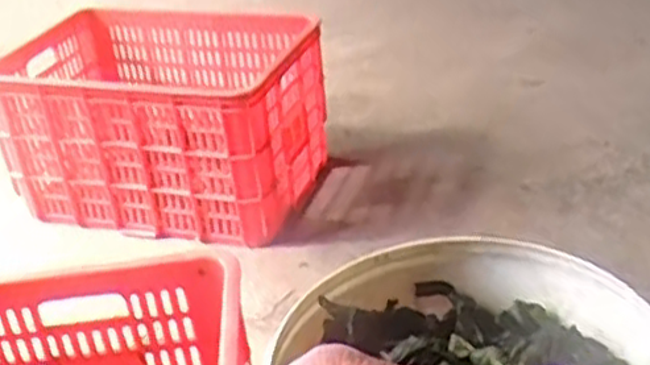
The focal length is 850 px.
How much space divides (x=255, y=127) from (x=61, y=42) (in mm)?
625

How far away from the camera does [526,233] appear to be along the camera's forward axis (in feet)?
4.87

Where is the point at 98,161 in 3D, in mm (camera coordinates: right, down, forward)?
(-405, -38, 1537)

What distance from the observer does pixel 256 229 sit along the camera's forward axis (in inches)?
60.42

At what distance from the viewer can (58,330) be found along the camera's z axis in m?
0.97

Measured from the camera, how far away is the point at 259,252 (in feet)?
4.88

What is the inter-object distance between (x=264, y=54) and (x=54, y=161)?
0.47 m

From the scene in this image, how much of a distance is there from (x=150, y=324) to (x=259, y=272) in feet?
1.63

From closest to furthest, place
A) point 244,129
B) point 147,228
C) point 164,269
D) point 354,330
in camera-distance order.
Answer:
point 354,330, point 164,269, point 244,129, point 147,228

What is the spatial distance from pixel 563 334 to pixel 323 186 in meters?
1.10

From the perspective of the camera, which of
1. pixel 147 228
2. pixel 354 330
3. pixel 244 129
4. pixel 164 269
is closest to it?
pixel 354 330

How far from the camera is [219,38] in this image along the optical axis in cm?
180.2

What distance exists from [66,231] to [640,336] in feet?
3.94

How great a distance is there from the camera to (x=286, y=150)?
5.130ft

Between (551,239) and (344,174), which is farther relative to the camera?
(344,174)

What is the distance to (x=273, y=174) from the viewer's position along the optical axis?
1.51 meters

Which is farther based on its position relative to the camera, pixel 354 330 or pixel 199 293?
pixel 199 293

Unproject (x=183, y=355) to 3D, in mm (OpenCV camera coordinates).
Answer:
(-163, 200, 994)

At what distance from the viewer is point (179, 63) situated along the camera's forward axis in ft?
6.12

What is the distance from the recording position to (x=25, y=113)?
60.01 inches

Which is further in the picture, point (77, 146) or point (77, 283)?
point (77, 146)

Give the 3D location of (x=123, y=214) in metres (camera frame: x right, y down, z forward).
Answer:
(-0.374, 0.059, 1.594)

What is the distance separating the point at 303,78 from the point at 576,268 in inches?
40.11
